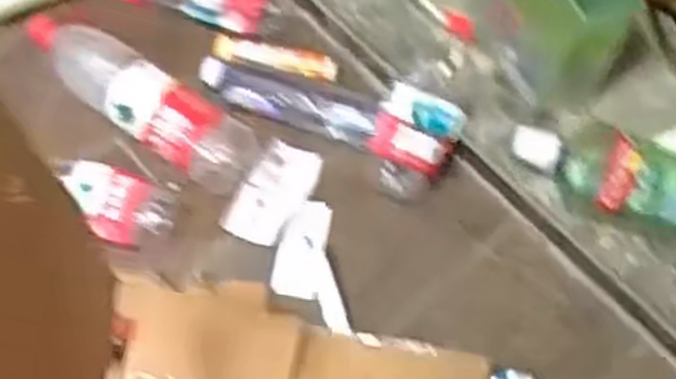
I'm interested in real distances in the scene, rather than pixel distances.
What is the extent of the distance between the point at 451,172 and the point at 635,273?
24.2 centimetres

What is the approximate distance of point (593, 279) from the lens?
43.49 inches

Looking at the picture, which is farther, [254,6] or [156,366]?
[254,6]

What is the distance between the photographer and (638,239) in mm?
1050

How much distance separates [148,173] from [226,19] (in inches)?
8.30

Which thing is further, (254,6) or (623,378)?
(254,6)

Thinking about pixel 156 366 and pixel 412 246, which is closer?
pixel 156 366

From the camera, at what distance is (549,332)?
1104 mm

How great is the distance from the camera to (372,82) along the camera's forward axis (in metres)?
1.215

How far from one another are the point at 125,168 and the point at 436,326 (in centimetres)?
41.6

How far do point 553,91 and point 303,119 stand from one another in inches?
11.74

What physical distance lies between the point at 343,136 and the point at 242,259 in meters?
0.189

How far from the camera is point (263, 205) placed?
3.788ft

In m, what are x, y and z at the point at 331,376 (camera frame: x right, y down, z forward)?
(-0.007, 0.199, 1.053)

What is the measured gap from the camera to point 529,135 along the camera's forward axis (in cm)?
107.5

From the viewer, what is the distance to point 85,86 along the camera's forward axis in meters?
1.161

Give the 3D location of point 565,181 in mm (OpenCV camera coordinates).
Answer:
(245, -9, 1057)

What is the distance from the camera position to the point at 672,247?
1.044 meters

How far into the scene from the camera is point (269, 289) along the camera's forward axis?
3.675 ft

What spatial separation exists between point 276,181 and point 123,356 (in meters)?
0.268

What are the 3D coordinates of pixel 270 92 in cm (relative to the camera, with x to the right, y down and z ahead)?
(-8.1, -11.6, 120.0)
